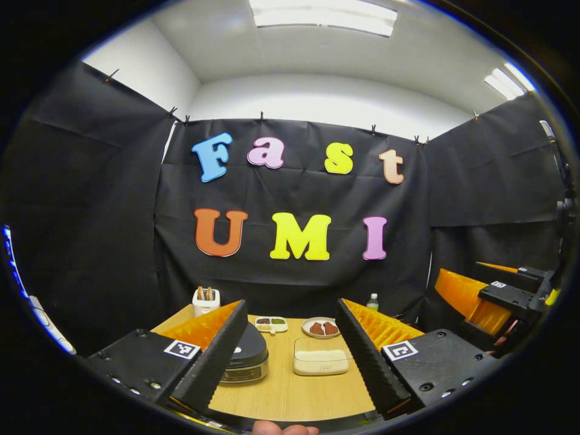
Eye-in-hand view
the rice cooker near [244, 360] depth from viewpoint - 301 millimeters
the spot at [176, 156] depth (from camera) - 1042 millimeters
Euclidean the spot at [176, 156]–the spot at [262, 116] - 639 millimeters
